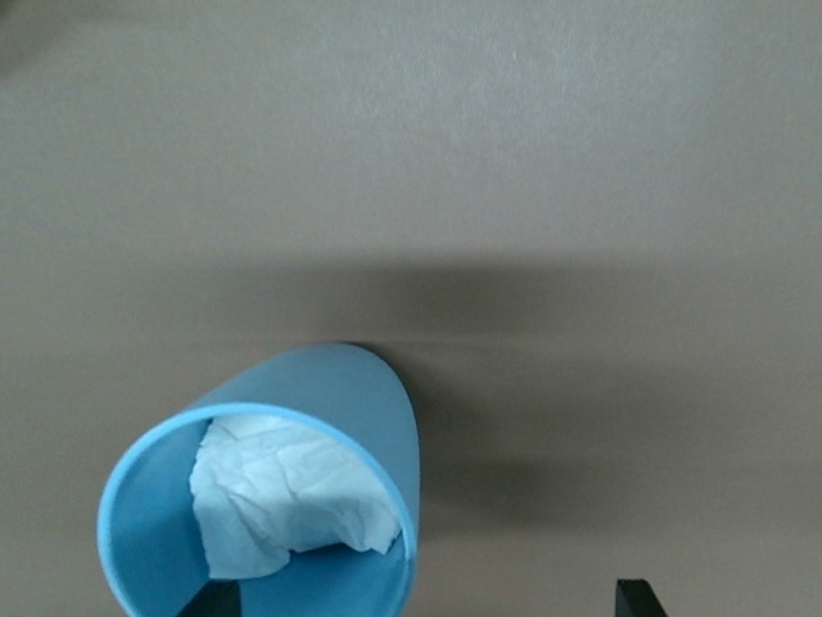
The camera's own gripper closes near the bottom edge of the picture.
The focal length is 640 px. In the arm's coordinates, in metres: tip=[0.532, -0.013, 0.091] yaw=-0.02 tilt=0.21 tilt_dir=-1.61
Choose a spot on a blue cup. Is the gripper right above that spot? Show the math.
Blue cup: at (313, 616)
Where the gripper would land: (445, 435)
Gap right in the picture ≈ -0.036 m
Gap up in the picture ≈ -0.020 m
Picture right, in the arm's axes = (cos(yaw), sin(yaw)) = (cos(-0.02), sin(-0.02)) = (1.000, -0.020)
Picture up, in the arm's axes = (-sin(yaw), cos(yaw)) = (0.020, 1.000)
Move = gap right × picture right + gap up × picture up = -0.036 × (1.000, -0.020) + (-0.020) × (0.020, 1.000) = (-0.036, -0.019) m
Target = tip + move = (0.532, -0.013) + (-0.036, -0.019) = (0.496, -0.032) m
Length of the move = √((-0.036)² + (-0.019)²) = 0.041 m
Lined up (within 0.02 m)? 0.041 ≥ 0.02, so no
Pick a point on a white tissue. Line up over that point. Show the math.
White tissue: at (277, 486)
Where the gripper would land: (445, 435)
Gap right in the picture ≈ -0.050 m
Gap up in the picture ≈ 0.009 m, ignoring height (the point only appears below the landing spot because of the viewpoint)
Picture right, in the arm's axes = (cos(yaw), sin(yaw)) = (cos(-0.02), sin(-0.02)) = (1.000, -0.020)
Picture up, in the arm's axes = (-sin(yaw), cos(yaw)) = (0.020, 1.000)
Move = gap right × picture right + gap up × picture up = -0.050 × (1.000, -0.020) + 0.009 × (0.020, 1.000) = (-0.050, 0.010) m
Target = tip + move = (0.532, -0.013) + (-0.050, 0.010) = (0.482, -0.003) m
Length of the move = √((-0.050)² + 0.010²) = 0.051 m
Lined up before moving (within 0.02 m)? 0.051 ≥ 0.02, so no
